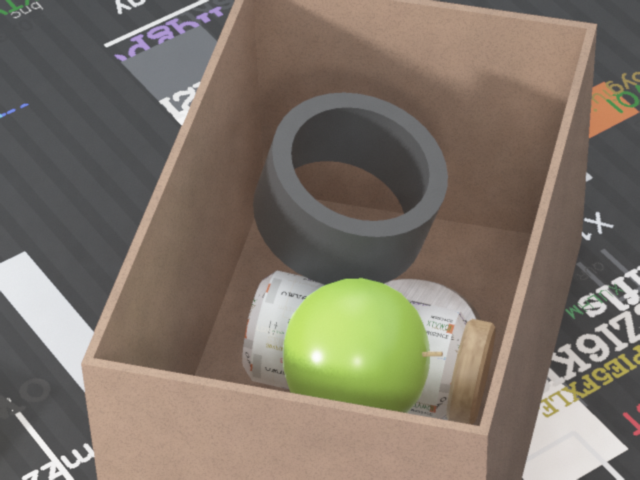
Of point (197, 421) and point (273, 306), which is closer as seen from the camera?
point (197, 421)

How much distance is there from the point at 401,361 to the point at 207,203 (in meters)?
0.193

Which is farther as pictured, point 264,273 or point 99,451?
point 264,273

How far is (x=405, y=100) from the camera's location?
4.653 feet

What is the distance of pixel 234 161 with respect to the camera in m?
1.411

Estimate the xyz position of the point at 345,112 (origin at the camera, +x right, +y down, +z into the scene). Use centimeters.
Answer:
(1.4, -6.9, 133.0)

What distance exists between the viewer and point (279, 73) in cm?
142.8

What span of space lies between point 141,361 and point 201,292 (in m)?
0.114

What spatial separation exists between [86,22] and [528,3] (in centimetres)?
29.2

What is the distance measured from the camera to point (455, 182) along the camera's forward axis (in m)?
1.455

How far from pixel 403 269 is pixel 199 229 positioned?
0.117 meters

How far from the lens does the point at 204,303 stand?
1394 millimetres

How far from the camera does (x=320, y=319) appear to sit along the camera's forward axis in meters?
1.223

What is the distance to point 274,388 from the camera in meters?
1.391

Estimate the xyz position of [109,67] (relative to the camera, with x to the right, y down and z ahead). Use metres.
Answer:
(-0.136, -0.112, 1.589)

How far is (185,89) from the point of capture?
1573 millimetres

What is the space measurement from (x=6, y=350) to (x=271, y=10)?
249mm

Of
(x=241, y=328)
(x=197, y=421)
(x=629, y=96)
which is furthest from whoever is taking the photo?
(x=629, y=96)

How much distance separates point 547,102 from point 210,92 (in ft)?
0.651

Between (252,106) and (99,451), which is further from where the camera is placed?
(252,106)

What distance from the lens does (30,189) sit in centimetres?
151.2

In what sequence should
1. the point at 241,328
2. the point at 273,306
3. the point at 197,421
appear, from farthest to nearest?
the point at 241,328, the point at 273,306, the point at 197,421

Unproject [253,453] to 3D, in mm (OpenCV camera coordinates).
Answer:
(-33, 104, 1201)
